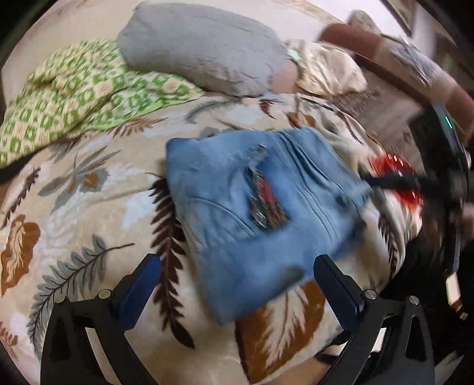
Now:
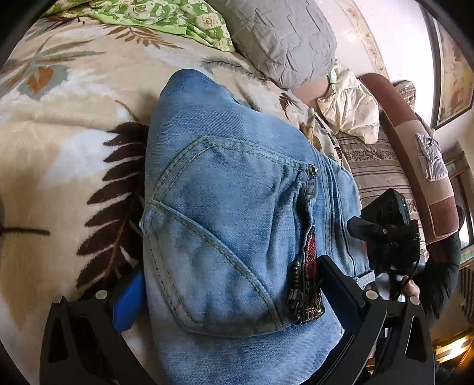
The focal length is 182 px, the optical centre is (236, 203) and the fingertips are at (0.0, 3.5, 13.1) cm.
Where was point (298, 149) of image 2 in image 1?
[247, 141]
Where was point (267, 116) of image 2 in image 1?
[220, 136]
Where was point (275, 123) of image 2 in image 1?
[227, 137]
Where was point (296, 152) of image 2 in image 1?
[244, 144]
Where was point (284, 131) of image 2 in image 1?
[234, 137]
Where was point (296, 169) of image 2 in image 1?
[244, 153]
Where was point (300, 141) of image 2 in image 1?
[248, 137]
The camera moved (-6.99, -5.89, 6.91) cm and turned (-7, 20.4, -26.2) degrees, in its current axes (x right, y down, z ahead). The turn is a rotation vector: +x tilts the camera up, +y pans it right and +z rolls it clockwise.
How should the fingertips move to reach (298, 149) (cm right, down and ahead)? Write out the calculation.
Same point in image 1: (247, 141)
Lens distortion: small
Corrected for the turn = (247, 141) rotated by (7, -20.4, 26.2) degrees = (216, 111)
Parallax in x = 216 - 298 = -82 px
Pixels from centre = 216 - 236 = -20 px
Depth = (focal length * move right - pixels from centre * move ahead) / parallax = (182 * (-6.99) - (-20) * 6.91) / (-82) = (-1272.18 - (-138.2)) / (-82) = -1133.98 / (-82) = 13.8 cm
Right of the camera ~ 5.1 cm
Down from the camera ~ -4.4 cm
Offset = (right, down, depth) - fingertips = (5.1, -4.4, 13.8) - (0.0, 3.5, 13.1) = (5.1, -7.9, 0.7) cm
Between the fingers? no
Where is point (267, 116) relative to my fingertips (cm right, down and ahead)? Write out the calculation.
Same point in image 1: (220, 136)
Lens distortion: small
Corrected for the turn = (220, 136) rotated by (7, -20.4, 26.2) degrees = (192, 88)
Parallax in x = 192 - 267 = -75 px
Pixels from centre = 192 - 236 = -44 px
Depth = (focal length * move right - pixels from centre * move ahead) / parallax = (182 * (-6.99) - (-44) * 6.91) / (-75) = (-1272.18 - (-304.04)) / (-75) = -968.14 / (-75) = 12.9 cm
Right of the camera ~ 2.4 cm
Down from the camera ~ -6.8 cm
Offset = (right, down, depth) - fingertips = (2.4, -6.8, 12.9) - (0.0, 3.5, 13.1) = (2.4, -10.3, -0.2) cm
Between the fingers? no
